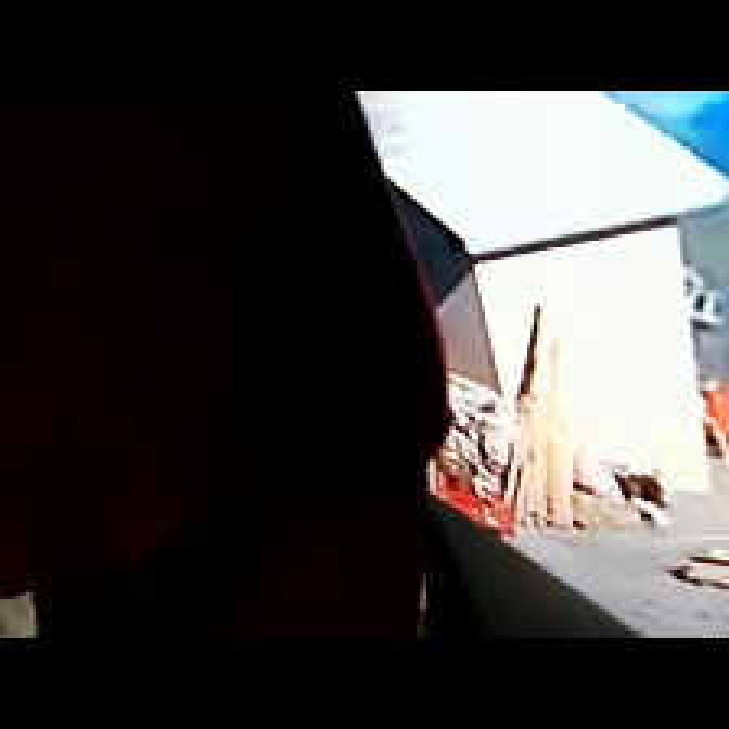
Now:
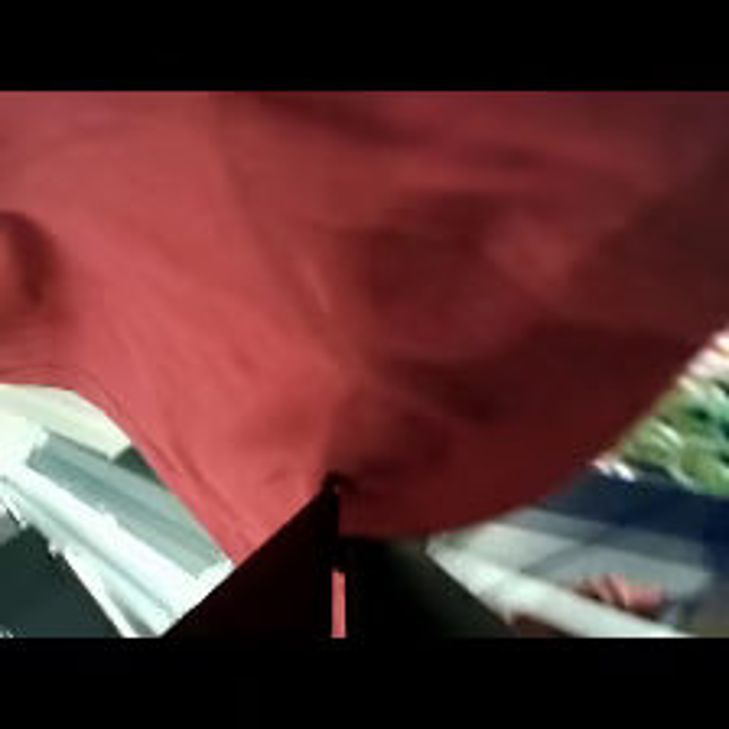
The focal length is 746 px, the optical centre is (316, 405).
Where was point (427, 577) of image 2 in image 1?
on the gripper
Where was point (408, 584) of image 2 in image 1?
on the gripper
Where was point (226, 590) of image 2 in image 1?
on the gripper
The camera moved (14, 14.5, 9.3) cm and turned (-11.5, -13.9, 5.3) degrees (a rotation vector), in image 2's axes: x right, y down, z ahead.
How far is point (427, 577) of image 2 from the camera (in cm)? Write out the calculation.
In image 1: it moves with the camera, so can't triangulate
Depth ≈ 14.8 cm
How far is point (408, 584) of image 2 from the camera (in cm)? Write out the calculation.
In image 1: it moves with the camera, so can't triangulate
Depth ≈ 14.4 cm
